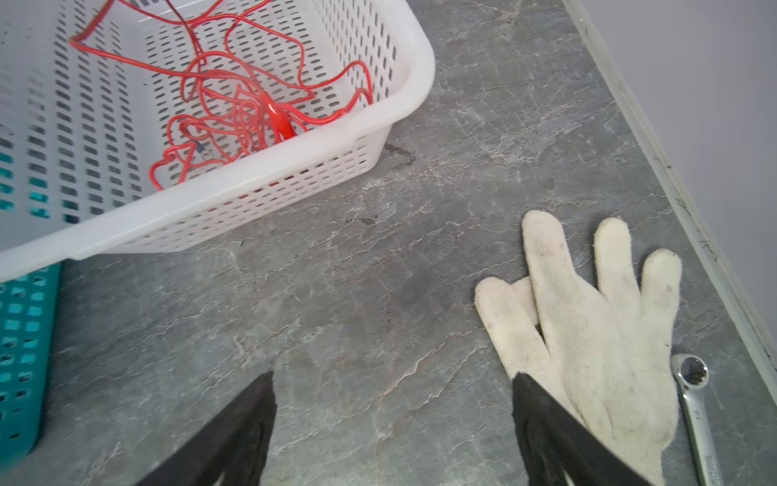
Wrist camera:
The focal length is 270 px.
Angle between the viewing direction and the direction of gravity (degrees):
17
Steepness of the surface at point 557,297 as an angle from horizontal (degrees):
16
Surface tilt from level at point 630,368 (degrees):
5
